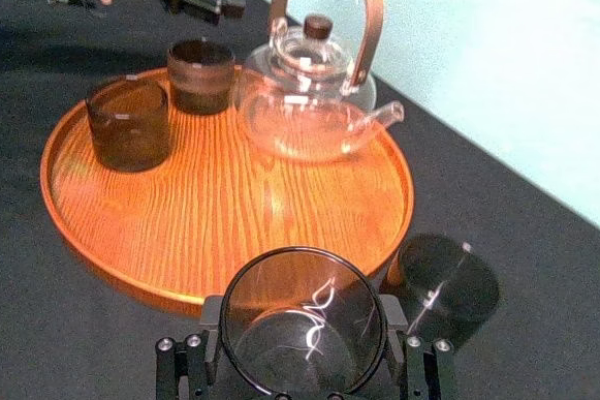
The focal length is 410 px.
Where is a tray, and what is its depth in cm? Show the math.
Position in the image: (167, 232)
Edge pixels: (46, 203), (410, 219)
Apparent size = sqrt((410 - 46)^2 + (219 - 203)^2) = 364 px
Actual size: about 28.6 cm
Distance = focal length * actual size / apparent size = 410 * 28.6 / 364 = 32.2 cm
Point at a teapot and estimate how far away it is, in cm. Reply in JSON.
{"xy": [306, 97], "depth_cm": 36.7}
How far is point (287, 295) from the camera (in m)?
0.198
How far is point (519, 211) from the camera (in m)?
0.399
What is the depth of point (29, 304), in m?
0.256
